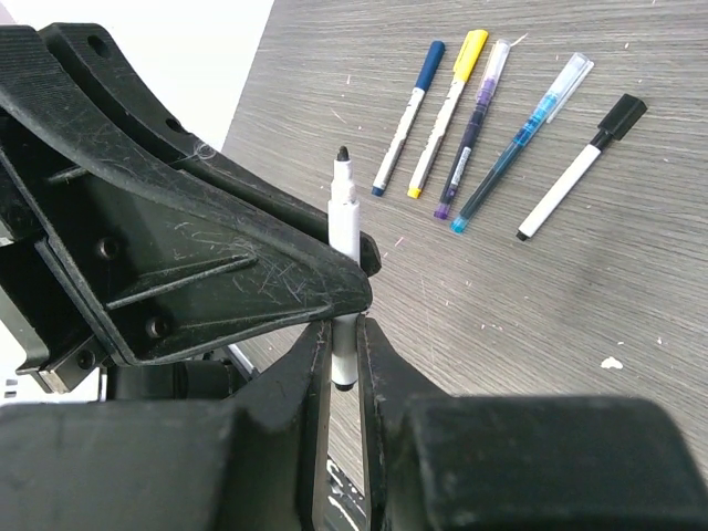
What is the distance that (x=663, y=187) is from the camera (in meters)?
0.243

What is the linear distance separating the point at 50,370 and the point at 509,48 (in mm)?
351

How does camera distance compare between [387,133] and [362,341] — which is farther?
[387,133]

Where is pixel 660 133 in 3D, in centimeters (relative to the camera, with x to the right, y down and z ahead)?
(18.1, -7.9, 24.8)

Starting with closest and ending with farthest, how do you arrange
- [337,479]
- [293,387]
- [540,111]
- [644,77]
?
1. [293,387]
2. [644,77]
3. [540,111]
4. [337,479]

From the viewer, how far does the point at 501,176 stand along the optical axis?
31.2 cm

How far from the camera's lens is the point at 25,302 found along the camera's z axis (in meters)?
0.123

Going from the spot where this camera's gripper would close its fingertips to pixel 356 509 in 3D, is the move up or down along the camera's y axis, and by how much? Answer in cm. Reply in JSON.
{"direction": "down", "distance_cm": 18.0}

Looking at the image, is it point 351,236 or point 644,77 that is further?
point 644,77

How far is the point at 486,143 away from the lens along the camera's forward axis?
33.0 cm

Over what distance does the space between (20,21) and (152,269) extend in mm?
580

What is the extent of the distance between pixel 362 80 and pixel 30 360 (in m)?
0.406

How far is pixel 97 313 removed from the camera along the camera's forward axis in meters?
0.128

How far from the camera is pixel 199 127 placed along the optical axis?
67.2cm

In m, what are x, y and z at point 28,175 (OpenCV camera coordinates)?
(-0.083, -0.025, 0.112)

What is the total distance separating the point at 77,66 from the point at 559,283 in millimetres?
268

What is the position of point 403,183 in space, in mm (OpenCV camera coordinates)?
(49, -77, 383)

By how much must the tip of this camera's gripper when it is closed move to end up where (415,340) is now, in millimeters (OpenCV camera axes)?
(56, 37, 196)

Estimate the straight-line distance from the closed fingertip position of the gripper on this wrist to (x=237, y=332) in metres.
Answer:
0.036

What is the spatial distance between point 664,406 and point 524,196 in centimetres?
15.0

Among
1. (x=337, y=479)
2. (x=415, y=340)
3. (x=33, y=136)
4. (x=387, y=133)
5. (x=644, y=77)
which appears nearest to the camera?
(x=33, y=136)

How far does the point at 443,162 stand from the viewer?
1.167 ft

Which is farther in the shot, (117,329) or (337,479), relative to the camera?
(337,479)

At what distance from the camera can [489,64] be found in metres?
0.330

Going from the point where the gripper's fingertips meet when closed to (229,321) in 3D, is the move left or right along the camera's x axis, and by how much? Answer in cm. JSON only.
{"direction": "left", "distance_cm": 3.4}

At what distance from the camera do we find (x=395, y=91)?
1.346ft
